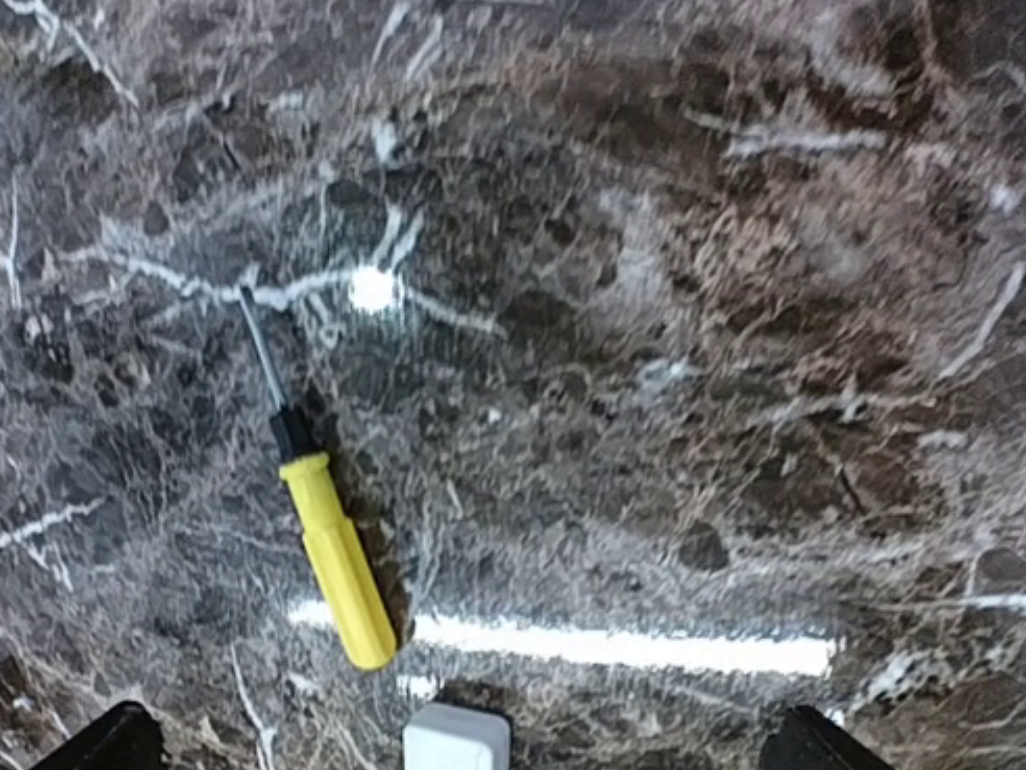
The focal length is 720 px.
Prompt: How wide is the yellow handle located at (332, 543), so I know how far to open the claw?
Response: 0.018 metres

Prompt: Estimate how far from the lens the yellow handle located at (332, 543) is.
Response: 0.244 metres

